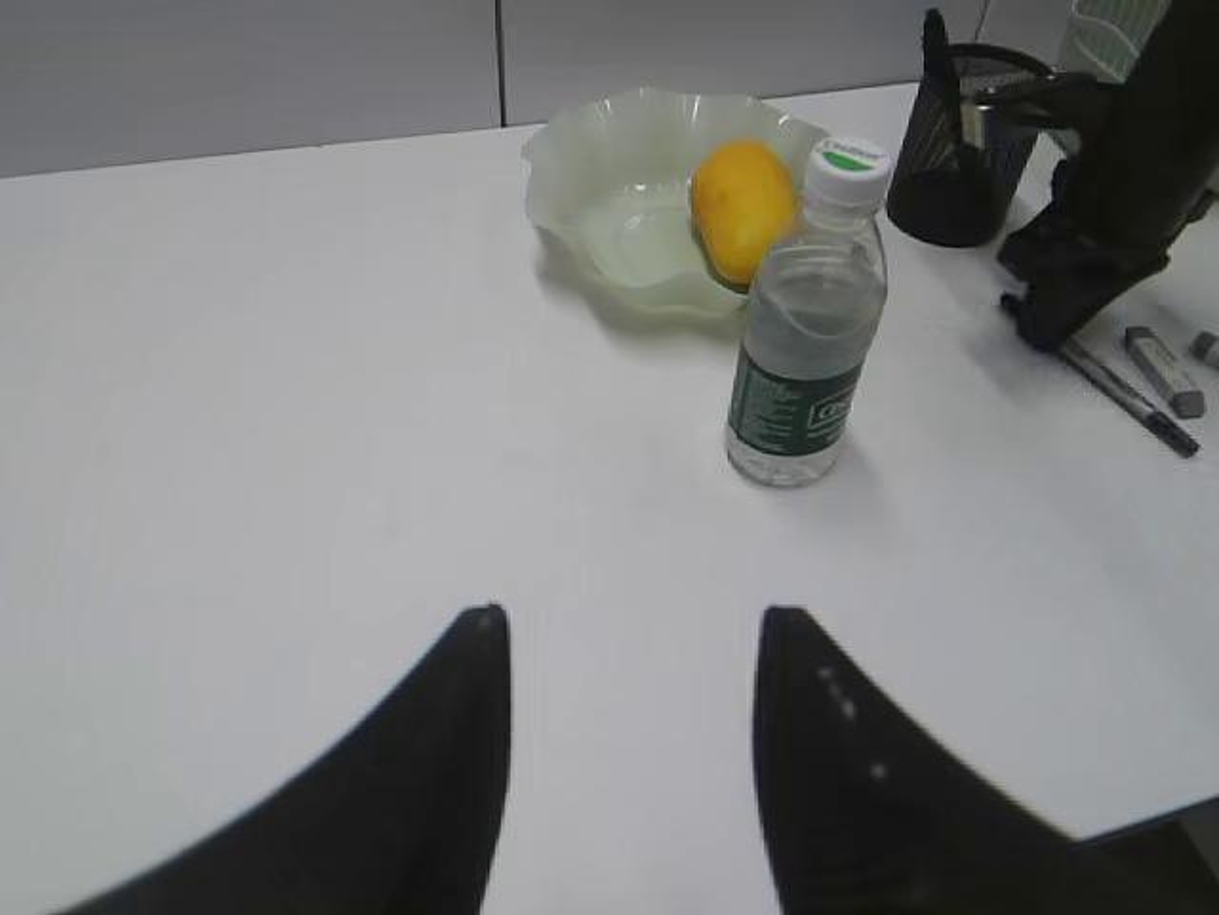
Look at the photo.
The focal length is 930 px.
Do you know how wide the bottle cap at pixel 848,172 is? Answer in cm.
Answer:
~3.0 cm.
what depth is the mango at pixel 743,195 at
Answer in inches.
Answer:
~21.9 in.
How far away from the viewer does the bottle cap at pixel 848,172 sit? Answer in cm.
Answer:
~35.4 cm.
